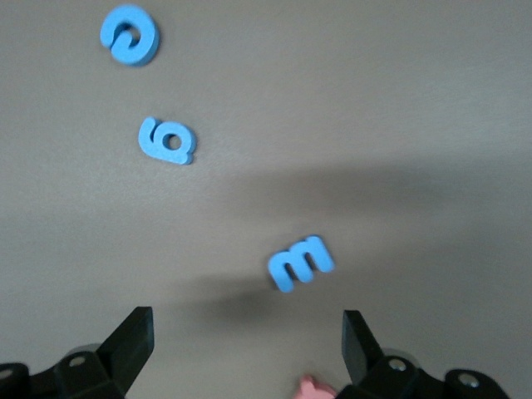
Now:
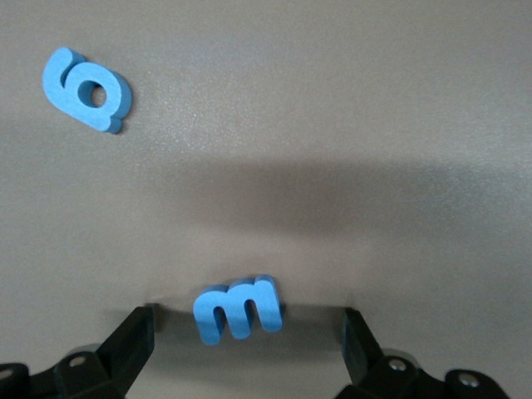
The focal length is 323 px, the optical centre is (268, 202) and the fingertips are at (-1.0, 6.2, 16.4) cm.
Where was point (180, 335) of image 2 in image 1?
[262, 291]
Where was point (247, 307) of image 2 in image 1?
[305, 258]
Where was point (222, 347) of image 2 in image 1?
[294, 294]
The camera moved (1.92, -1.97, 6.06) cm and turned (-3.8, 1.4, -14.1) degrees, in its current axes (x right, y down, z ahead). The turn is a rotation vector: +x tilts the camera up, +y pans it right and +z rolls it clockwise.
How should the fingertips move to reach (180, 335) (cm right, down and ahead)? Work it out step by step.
Match in image 1: (262, 291)
Lens distortion: small
Corrected for the turn = (262, 291) rotated by (3.8, -1.4, 14.1) degrees = (236, 264)
Parallax in y = 264 - 335 = -71 px
Pixels from centre = 264 - 202 = 62 px
Depth = (focal length · move down - pixels from centre · move ahead) / parallax = (323 · (-1.97) - 62 · 6.06) / (-71) = (-636.31 - 375.72) / (-71) = -1012.03 / (-71) = 14.3 cm
Right of the camera = (x - centre x) · depth / focal length = (180 - 268) · 14.3 / 323 = -3.9 cm
Down from the camera = (y - centre y) · depth / focal length = (335 - 202) · 14.3 / 323 = 5.9 cm
From the fingertips = (right, down, depth) - fingertips = (-3.9, 5.9, 14.3) - (-1.0, 6.2, 16.4) = (-2.9, -0.3, -2.1) cm
Between the fingers? maybe
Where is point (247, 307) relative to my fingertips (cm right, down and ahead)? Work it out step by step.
Match in image 1: (305, 258)
Lens distortion: small
Corrected for the turn = (305, 258) rotated by (3.8, -1.4, 14.1) degrees = (285, 243)
Parallax in y = 243 - 307 = -64 px
Pixels from centre = 243 - 202 = 41 px
Depth = (focal length · move down - pixels from centre · move ahead) / parallax = (323 · (-1.97) - 41 · 6.06) / (-64) = (-636.31 - 248.46) / (-64) = -884.77 / (-64) = 13.8 cm
Right of the camera = (x - centre x) · depth / focal length = (247 - 268) · 13.8 / 323 = -0.9 cm
Down from the camera = (y - centre y) · depth / focal length = (307 - 202) · 13.8 / 323 = 4.5 cm
From the fingertips = (right, down, depth) - fingertips = (-0.9, 4.5, 13.8) - (-1.0, 6.2, 16.4) = (0.1, -1.7, -2.6) cm
Between the fingers? no
